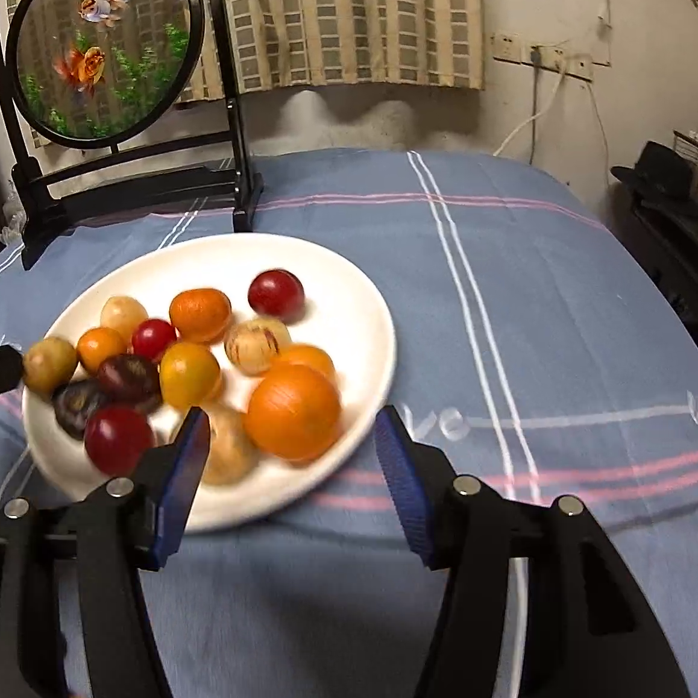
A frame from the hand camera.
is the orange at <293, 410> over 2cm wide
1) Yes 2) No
1

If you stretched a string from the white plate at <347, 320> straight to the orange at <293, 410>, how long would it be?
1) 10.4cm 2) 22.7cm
1

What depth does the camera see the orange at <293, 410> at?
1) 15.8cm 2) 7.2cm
1

